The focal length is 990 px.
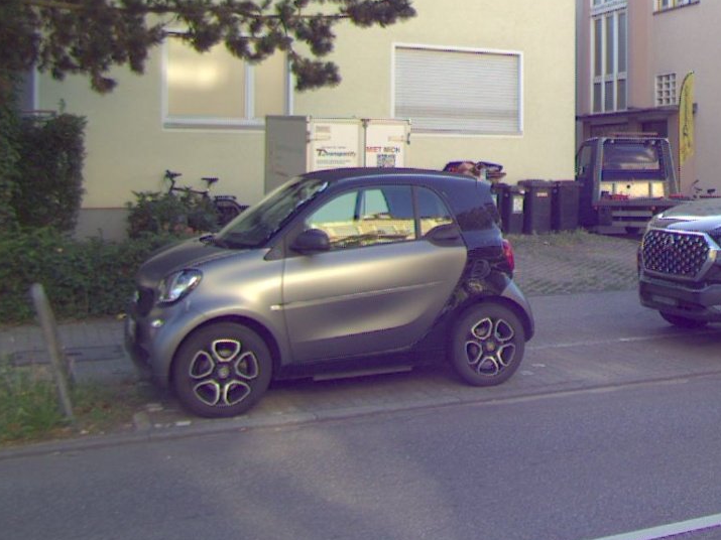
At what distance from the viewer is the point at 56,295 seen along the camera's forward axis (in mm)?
10567

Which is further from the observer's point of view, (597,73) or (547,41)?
(597,73)

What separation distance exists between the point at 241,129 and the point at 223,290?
461 inches

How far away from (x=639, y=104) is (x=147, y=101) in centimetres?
1336

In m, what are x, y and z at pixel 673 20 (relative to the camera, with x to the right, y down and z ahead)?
(8.17, -6.29, 24.89)

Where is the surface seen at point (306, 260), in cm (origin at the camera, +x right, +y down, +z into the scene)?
(-33, -7, 696)

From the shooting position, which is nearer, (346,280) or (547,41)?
(346,280)

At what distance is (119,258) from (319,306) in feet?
14.0

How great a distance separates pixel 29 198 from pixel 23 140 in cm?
81

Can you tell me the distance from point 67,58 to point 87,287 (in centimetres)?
570

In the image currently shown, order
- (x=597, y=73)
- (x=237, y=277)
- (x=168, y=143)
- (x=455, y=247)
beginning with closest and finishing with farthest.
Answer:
(x=237, y=277), (x=455, y=247), (x=168, y=143), (x=597, y=73)

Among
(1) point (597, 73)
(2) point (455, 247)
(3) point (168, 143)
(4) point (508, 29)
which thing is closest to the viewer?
(2) point (455, 247)

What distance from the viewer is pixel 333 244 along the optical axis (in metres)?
7.01

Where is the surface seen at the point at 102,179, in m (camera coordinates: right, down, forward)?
(-4.10, -1.47, 17.68)

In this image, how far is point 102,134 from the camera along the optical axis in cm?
1760

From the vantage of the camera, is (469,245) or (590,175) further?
(590,175)

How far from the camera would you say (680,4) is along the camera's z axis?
24.6 m

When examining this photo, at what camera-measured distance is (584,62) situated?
94.2ft

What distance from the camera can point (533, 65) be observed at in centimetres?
1973

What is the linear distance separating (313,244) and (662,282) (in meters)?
3.34

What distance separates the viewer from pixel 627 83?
2644 centimetres

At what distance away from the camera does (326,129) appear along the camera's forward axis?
12.5m

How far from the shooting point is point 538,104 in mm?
19826
